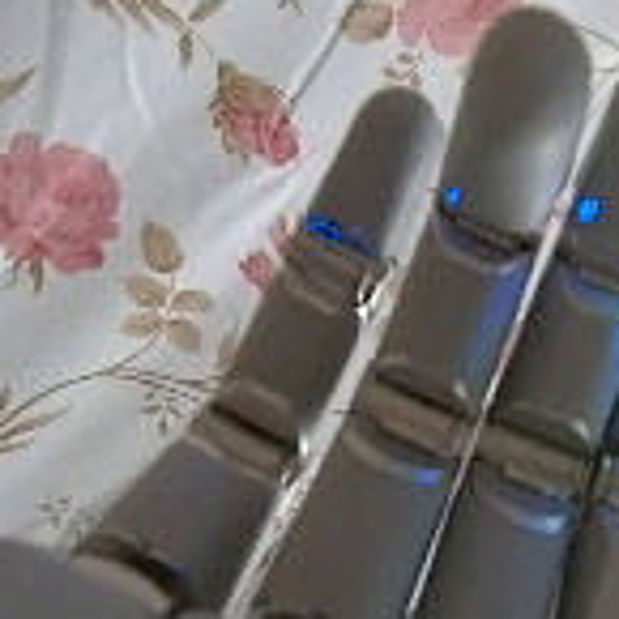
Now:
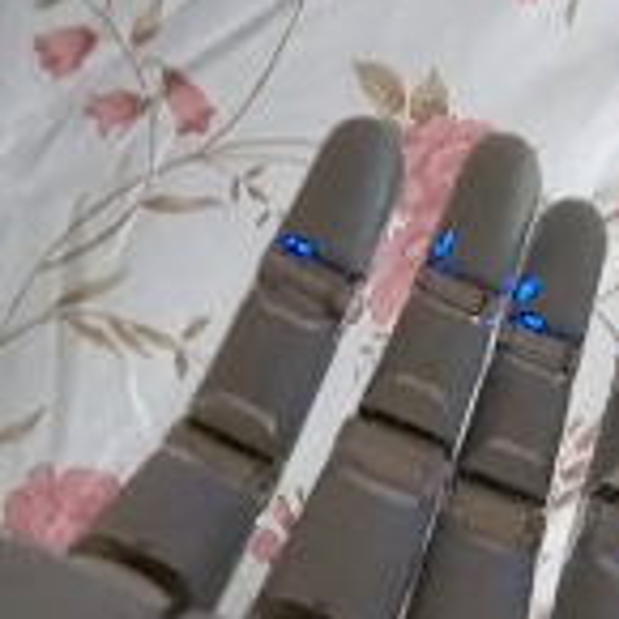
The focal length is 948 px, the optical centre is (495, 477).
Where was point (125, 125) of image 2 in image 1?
out of view
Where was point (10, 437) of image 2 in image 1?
out of view
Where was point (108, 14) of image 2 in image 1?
out of view
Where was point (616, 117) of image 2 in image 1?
out of view
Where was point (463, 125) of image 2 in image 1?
out of view
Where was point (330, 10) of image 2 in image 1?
out of view
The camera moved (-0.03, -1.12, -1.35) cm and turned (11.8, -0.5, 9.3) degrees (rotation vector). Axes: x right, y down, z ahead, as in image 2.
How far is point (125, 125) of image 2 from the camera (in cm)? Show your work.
Match in image 1: out of view, so can't triangulate
Depth ≈ 39.2 cm
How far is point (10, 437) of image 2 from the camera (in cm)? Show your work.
Match in image 1: out of view, so can't triangulate
Depth ≈ 42.9 cm
